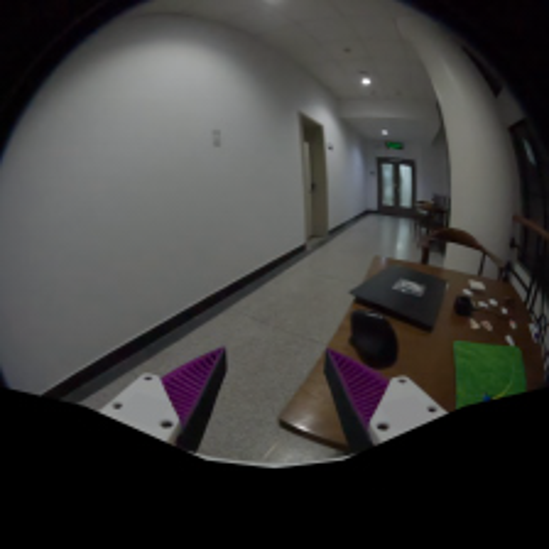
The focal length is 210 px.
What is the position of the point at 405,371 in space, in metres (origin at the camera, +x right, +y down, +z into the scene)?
(0.214, 0.160, 0.275)

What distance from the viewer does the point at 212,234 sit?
176.6cm

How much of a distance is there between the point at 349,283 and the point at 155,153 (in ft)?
7.093

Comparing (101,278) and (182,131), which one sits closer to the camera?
(101,278)

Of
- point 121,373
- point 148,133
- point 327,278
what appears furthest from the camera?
point 327,278

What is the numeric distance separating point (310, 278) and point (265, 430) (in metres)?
1.768

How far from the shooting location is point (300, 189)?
280.2cm

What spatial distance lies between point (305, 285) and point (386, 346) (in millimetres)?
1939

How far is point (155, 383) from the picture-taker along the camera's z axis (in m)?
0.085

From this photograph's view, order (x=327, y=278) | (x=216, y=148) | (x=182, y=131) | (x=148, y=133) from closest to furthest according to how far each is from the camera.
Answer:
(x=148, y=133) → (x=182, y=131) → (x=216, y=148) → (x=327, y=278)

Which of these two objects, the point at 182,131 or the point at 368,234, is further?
the point at 368,234

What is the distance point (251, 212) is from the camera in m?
2.112

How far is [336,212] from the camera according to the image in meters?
4.155

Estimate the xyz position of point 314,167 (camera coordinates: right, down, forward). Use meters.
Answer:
(0.697, -1.846, 3.381)

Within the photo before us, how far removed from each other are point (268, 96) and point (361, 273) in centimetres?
237.5

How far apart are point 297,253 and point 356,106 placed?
3675 mm

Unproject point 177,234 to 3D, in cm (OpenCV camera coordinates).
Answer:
(-73.4, -30.0, 148.6)

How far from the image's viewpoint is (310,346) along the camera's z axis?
4.572 feet

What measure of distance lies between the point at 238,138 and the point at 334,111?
2997 mm

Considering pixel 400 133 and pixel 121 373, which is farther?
pixel 400 133

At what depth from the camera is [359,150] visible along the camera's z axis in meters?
4.934

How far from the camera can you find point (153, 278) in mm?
1384

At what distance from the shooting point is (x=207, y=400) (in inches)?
3.87
